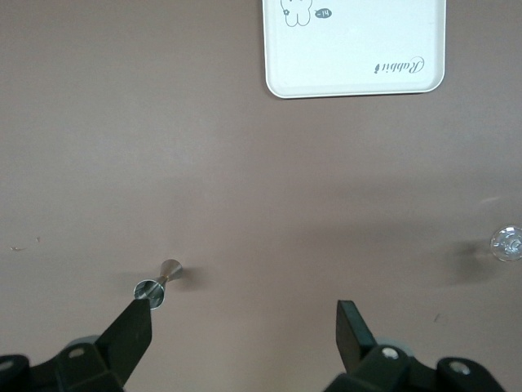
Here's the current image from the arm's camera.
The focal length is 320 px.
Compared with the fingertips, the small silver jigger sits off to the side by 6.5 in left.
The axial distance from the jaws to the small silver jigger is 12.6 in.
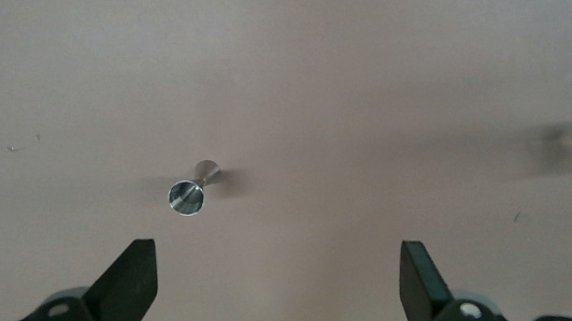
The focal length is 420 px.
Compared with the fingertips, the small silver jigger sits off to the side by 5.9 in left.
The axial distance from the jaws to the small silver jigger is 15.3 in.
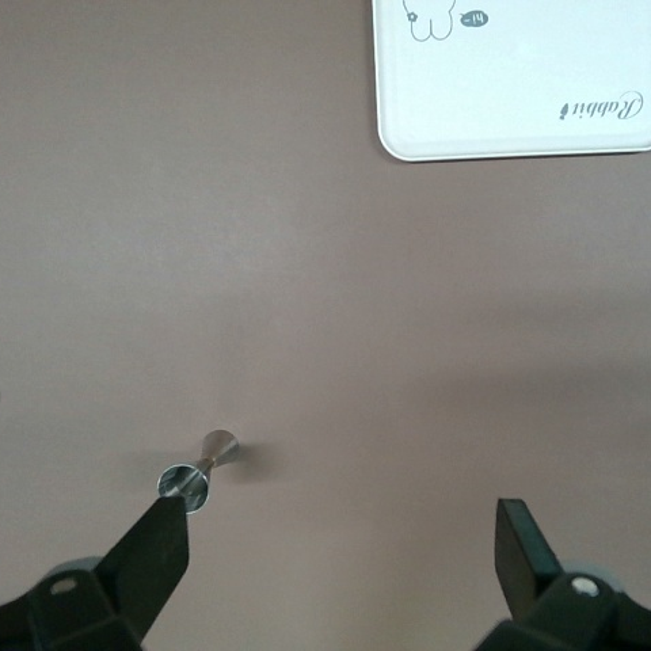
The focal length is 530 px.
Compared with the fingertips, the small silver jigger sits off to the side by 6.6 in left.
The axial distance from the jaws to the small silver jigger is 12.4 in.
